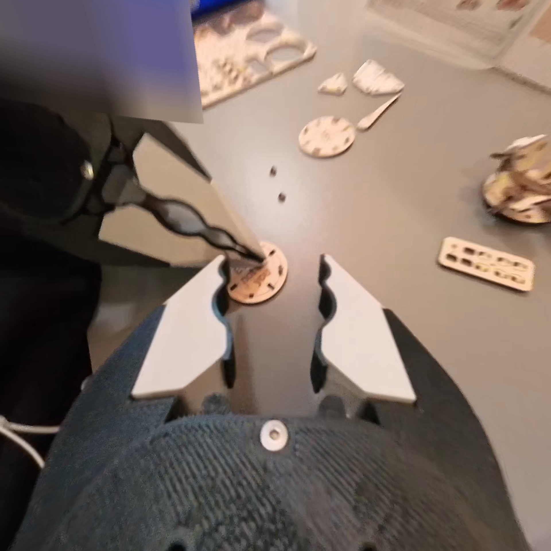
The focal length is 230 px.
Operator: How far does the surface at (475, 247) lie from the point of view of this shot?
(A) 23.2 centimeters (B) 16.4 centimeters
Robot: B
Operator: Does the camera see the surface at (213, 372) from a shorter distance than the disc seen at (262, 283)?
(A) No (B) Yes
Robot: B
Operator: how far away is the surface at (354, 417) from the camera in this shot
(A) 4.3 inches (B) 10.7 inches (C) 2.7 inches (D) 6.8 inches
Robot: C
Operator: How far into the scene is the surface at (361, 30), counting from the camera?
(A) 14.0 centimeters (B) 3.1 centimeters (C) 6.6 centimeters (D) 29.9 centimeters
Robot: D
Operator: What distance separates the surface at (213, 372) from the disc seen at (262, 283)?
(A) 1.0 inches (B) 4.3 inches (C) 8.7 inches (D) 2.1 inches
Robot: B
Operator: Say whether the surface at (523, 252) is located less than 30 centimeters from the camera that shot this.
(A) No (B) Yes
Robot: B
